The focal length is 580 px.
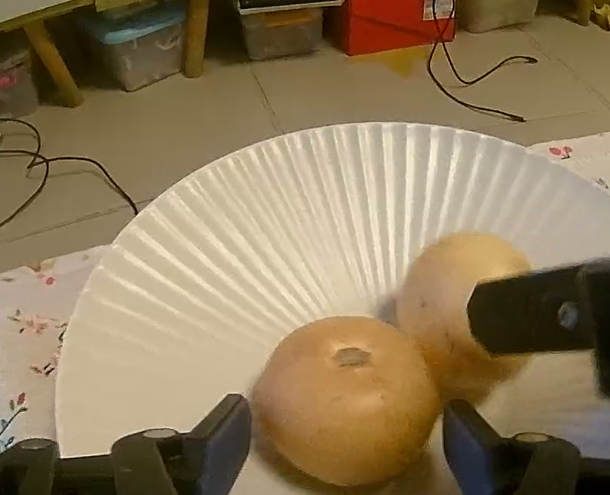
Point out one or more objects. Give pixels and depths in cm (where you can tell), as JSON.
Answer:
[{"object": "white ribbed plate", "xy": [241, 245], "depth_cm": 20.8}, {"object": "yellow fruit", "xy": [452, 307]}, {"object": "round orange fruit", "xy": [348, 400], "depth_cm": 14.3}]

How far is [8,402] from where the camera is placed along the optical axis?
0.588 ft

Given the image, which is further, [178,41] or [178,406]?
[178,41]

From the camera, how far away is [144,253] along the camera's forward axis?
0.625 feet

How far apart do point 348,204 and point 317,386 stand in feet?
0.310

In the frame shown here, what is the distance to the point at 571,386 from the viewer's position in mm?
174

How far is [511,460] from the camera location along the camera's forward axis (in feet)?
0.323

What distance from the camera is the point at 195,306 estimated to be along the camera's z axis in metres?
0.190

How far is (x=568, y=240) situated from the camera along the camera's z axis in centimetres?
20.1

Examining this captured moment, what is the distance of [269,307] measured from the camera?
0.662 feet

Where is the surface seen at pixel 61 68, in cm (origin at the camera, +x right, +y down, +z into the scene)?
(-43.0, -31.7, 90.9)

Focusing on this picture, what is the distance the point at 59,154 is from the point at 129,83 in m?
0.199

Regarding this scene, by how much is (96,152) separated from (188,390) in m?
0.772

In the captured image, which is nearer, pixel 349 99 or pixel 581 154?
pixel 581 154

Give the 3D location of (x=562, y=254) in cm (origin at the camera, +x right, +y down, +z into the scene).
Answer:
(9.6, 0.2, 20.0)

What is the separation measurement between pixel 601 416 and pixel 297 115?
0.793m

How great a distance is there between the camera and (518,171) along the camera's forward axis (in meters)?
0.218

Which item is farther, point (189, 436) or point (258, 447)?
point (258, 447)
